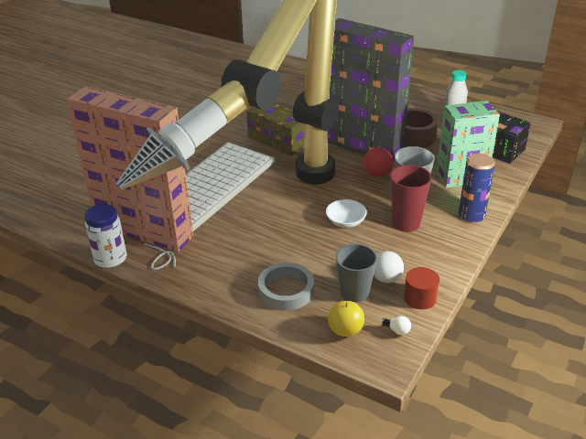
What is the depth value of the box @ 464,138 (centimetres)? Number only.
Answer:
146
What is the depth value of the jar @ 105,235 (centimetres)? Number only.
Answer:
130
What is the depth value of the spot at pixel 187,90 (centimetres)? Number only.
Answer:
190
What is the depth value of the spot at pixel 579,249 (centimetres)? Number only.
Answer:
237
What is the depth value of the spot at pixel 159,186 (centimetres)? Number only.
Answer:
130
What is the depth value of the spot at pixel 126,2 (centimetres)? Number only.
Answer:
312
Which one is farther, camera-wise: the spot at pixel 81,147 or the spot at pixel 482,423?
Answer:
spot at pixel 482,423
